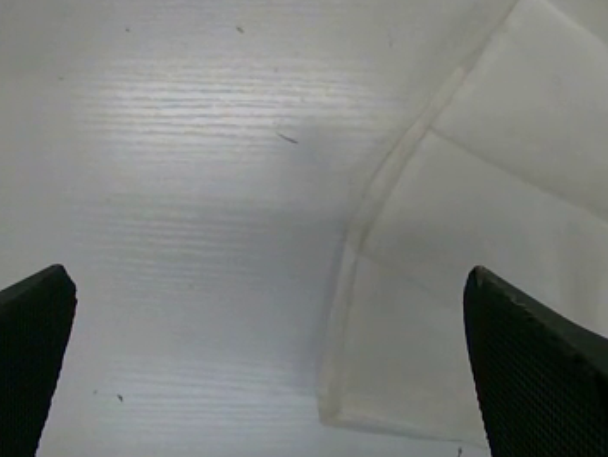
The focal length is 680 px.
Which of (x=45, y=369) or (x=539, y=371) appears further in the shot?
(x=45, y=369)

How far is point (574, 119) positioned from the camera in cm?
33.0

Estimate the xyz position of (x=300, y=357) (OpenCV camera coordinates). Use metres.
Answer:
(-0.002, 0.065, 0.346)

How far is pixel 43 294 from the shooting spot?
130 millimetres

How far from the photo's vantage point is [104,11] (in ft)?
1.067

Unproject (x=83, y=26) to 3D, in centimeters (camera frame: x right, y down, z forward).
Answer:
(-10.9, -9.9, 32.6)

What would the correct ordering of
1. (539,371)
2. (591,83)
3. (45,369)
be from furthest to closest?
(591,83) → (45,369) → (539,371)

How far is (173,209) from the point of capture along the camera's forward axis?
0.337 m

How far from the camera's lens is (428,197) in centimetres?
33.5

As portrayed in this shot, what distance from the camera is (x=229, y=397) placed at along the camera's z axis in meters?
0.349

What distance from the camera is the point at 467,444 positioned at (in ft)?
1.153

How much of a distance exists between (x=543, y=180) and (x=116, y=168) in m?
0.211

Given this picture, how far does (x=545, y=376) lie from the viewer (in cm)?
10.0

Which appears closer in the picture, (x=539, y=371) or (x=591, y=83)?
(x=539, y=371)

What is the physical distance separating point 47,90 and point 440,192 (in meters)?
0.201

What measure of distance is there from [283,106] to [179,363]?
5.51 inches

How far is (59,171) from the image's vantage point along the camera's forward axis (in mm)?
335

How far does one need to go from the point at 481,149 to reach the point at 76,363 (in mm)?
231

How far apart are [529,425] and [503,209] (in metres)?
0.240

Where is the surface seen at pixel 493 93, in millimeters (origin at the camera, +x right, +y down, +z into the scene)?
(92, -66, 329)

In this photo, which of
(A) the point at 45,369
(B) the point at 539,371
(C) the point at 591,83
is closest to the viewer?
(B) the point at 539,371

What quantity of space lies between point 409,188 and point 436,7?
89 mm

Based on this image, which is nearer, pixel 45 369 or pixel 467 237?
pixel 45 369
